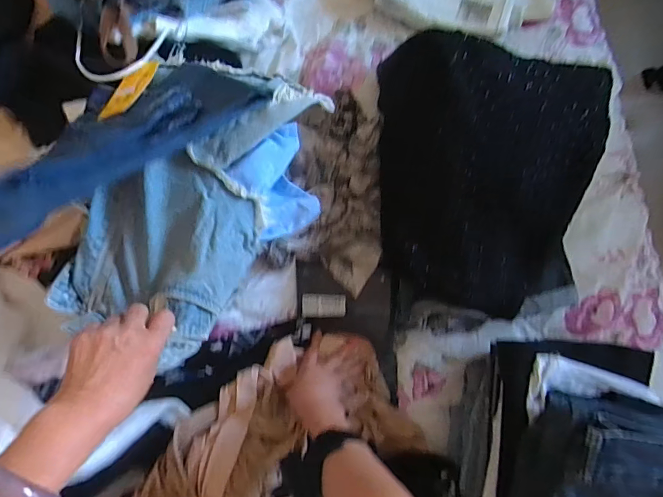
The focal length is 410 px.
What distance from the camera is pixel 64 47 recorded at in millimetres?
587

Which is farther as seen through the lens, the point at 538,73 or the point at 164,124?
the point at 538,73

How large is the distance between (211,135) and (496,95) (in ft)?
1.23

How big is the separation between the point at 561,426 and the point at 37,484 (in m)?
0.51

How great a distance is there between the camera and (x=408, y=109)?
0.60 meters

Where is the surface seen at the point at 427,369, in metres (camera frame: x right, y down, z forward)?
(0.154, 0.195, 0.666)

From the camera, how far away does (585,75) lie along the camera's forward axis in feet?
1.86

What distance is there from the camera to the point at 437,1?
2.316 feet

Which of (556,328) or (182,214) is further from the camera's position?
(556,328)

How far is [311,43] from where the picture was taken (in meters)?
0.71

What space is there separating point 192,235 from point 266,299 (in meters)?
0.21

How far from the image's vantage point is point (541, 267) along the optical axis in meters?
0.61

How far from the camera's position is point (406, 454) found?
617mm

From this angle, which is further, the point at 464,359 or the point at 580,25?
the point at 580,25

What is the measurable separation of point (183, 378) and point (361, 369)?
27.4 centimetres

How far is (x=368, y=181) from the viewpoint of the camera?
66.3cm

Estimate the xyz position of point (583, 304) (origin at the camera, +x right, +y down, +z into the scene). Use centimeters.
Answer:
(41.9, 9.4, 69.7)

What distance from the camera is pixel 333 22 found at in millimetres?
721

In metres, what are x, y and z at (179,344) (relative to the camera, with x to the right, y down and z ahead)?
(-0.162, 0.102, 0.430)

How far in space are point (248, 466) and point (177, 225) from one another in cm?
32.5

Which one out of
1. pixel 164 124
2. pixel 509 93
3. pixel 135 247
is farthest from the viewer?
pixel 509 93

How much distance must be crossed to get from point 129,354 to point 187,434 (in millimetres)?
255

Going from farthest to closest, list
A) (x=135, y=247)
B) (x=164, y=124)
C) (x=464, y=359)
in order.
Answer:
1. (x=464, y=359)
2. (x=135, y=247)
3. (x=164, y=124)
